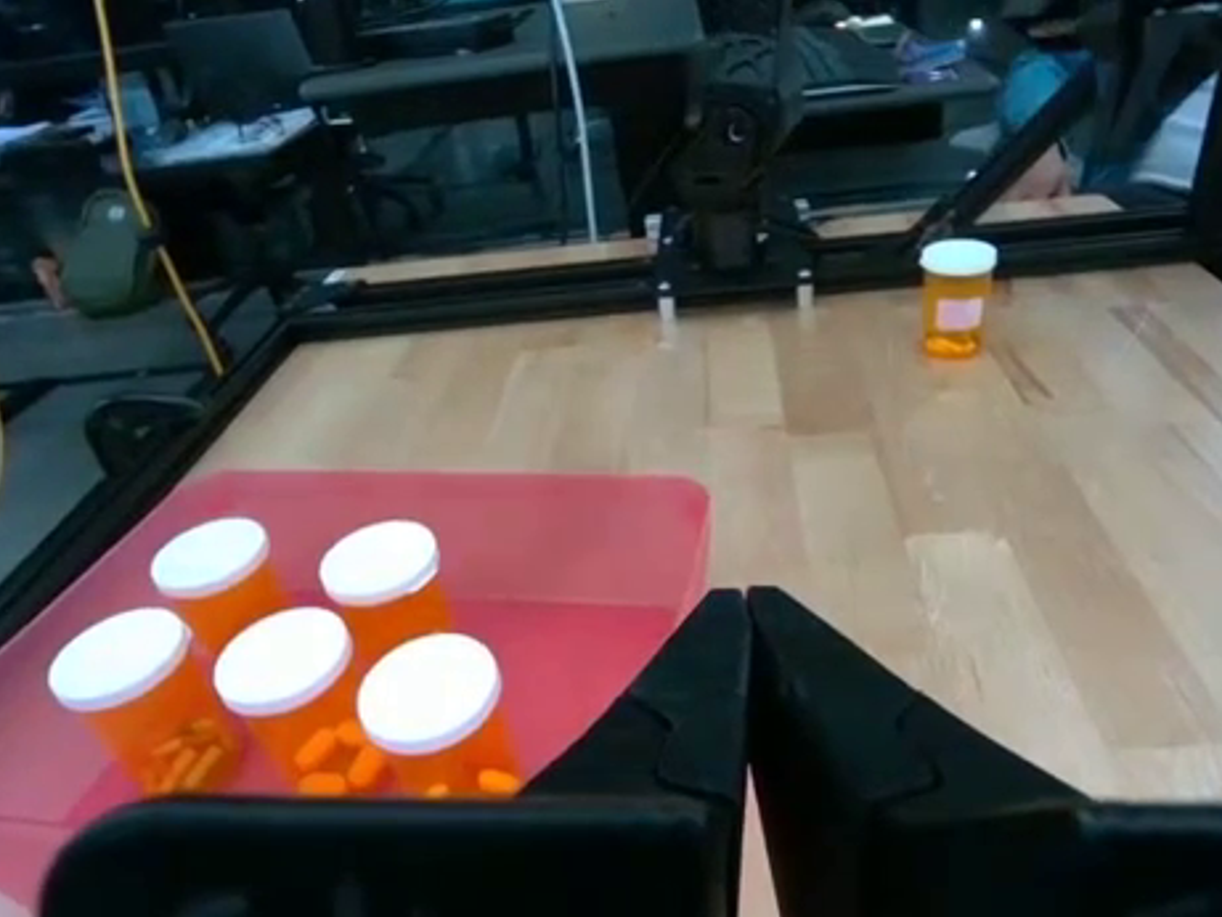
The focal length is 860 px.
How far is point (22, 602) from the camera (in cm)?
42.4
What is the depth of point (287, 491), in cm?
40.6
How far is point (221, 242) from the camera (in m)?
2.613
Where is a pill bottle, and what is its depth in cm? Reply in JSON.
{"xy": [125, 677], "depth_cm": 30.3}
